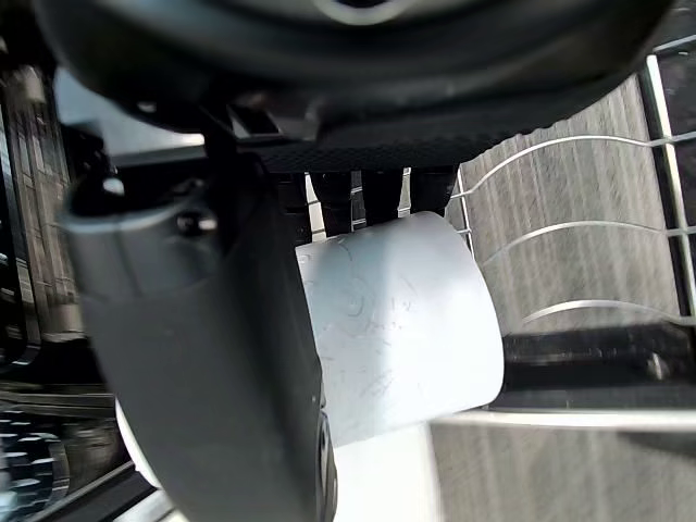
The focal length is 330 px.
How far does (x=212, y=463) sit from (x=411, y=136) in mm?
61

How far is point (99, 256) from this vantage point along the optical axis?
0.043 m

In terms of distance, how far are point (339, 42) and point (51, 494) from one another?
0.233 m

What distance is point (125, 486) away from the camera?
179mm

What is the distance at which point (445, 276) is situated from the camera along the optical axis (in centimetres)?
9.8

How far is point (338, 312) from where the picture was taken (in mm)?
96

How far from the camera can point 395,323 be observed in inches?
3.68

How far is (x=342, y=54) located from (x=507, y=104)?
25mm

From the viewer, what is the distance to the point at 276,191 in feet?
0.214

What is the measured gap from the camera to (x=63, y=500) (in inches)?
6.23

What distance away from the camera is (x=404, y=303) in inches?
3.77

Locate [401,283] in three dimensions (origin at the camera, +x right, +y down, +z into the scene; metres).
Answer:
(0.014, 0.005, 0.098)

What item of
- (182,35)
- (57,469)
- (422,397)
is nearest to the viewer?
(182,35)

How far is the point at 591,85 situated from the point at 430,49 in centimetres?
2.4

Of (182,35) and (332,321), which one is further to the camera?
(332,321)

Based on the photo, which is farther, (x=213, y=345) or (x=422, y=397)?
(x=422, y=397)

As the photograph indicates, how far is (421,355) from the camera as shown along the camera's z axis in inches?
3.65

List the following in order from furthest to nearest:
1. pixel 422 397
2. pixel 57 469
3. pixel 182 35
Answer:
1. pixel 57 469
2. pixel 422 397
3. pixel 182 35

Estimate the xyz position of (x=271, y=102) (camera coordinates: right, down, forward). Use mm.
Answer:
(-12, -23, 46)

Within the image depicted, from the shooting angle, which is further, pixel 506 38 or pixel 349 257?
pixel 349 257

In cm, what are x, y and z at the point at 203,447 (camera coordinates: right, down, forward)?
(-2.2, 2.7, 4.8)

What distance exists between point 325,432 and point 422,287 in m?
0.047
